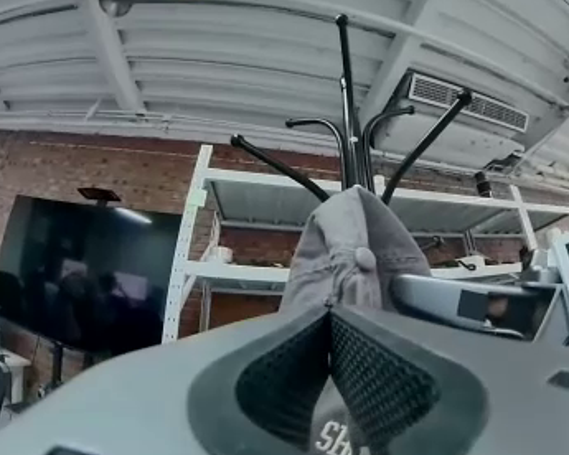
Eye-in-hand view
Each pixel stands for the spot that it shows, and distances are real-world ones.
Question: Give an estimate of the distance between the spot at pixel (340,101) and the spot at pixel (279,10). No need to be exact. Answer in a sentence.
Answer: They're about 0.9 m apart.

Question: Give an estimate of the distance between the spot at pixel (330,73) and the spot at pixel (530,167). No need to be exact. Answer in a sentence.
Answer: They're about 2.4 m apart.

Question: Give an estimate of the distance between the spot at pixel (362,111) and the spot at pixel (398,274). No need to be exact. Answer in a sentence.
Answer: They're about 2.0 m apart.

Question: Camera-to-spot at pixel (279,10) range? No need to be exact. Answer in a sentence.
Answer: I'd say 1.2 m.

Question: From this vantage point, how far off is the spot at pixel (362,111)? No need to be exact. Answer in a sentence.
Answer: The camera is 1.8 m from the spot at pixel (362,111).

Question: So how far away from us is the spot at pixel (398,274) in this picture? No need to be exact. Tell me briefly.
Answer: About 0.2 m.

